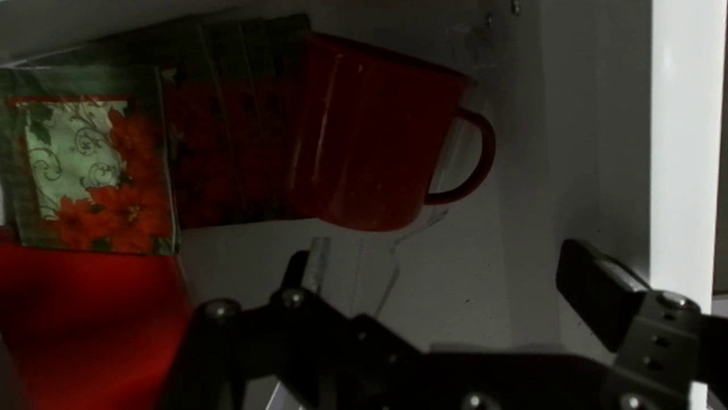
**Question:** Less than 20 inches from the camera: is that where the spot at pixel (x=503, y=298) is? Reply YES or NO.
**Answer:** YES

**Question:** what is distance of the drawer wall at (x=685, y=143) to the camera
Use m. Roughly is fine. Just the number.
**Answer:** 0.11

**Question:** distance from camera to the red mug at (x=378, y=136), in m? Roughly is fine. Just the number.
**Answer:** 0.19

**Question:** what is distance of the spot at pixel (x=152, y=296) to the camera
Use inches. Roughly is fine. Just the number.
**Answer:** 12

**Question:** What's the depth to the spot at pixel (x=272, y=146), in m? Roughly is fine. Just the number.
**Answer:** 0.27

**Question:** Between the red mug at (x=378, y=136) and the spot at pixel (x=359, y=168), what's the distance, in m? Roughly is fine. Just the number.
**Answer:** 0.02

